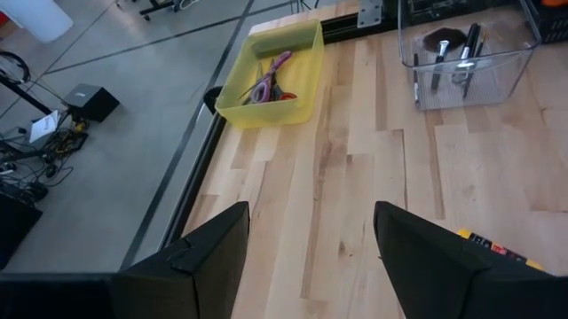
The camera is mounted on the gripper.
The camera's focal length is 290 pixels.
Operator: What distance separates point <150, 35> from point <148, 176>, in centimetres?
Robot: 261.9 centimetres
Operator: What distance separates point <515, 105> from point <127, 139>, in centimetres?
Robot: 275.3 centimetres
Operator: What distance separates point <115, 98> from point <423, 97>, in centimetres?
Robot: 327.5 centimetres
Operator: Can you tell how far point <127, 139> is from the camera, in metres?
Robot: 2.537 metres
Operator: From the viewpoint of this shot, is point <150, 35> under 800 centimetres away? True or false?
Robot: true
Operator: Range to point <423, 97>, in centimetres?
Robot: 47.3 centimetres
